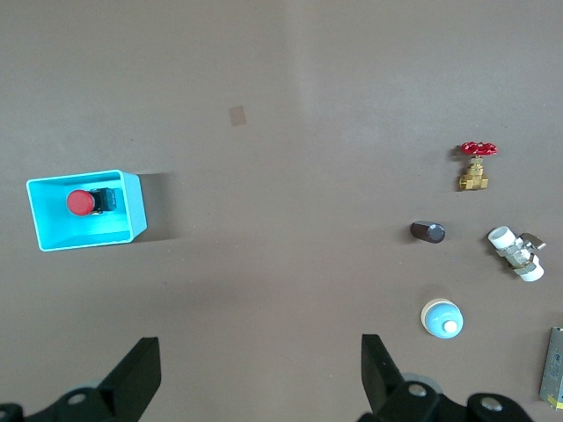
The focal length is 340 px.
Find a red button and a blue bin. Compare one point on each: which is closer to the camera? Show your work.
Red button: pixel (81, 204), depth ~ 49.0 cm
Blue bin: pixel (62, 230), depth ~ 54.9 cm
Comparison: 49.0 < 54.9
Closer: red button
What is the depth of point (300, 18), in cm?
52.5
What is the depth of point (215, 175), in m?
0.560
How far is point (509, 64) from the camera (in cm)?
52.9
